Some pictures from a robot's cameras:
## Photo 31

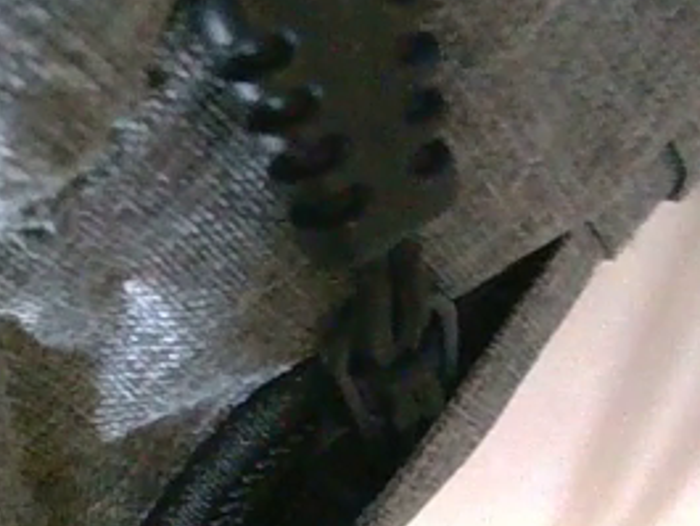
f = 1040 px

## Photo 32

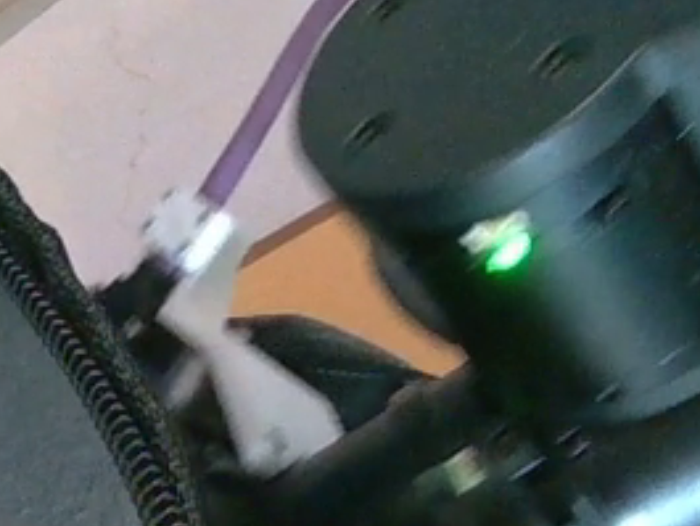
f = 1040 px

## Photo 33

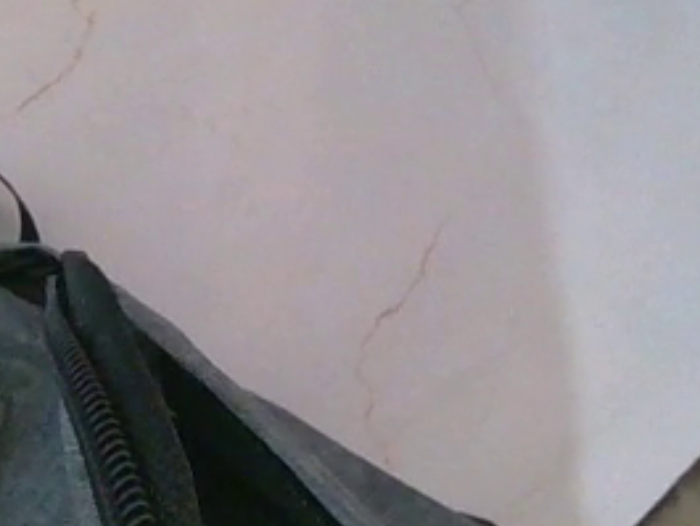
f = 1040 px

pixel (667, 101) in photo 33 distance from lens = 46.3 cm
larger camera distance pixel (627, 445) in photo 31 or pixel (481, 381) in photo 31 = pixel (627, 445) in photo 31
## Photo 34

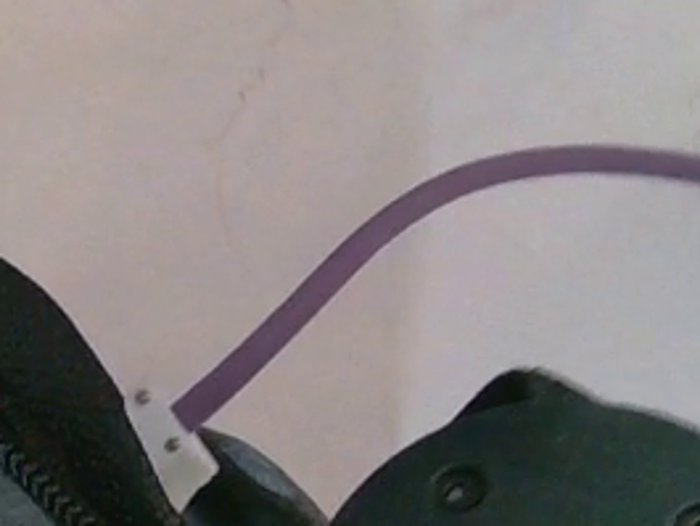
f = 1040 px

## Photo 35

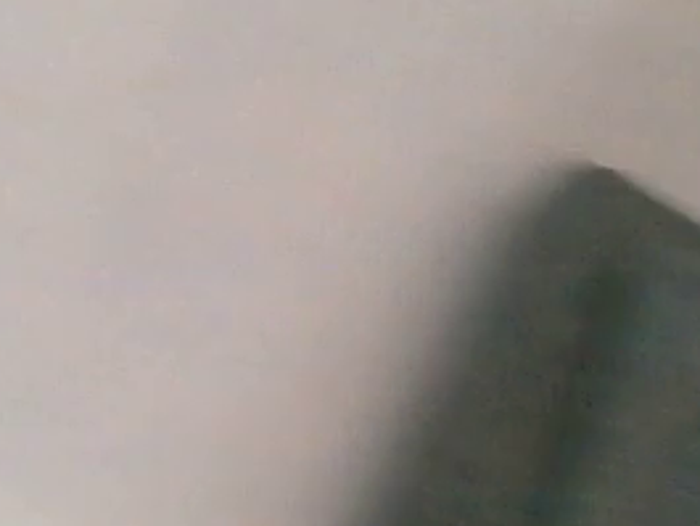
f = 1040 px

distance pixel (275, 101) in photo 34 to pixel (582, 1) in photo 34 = 20.4 cm
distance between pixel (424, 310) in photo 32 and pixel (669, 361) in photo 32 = 3.6 cm
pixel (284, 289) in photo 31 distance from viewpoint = 7.1 cm
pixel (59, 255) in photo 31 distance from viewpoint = 6.4 cm
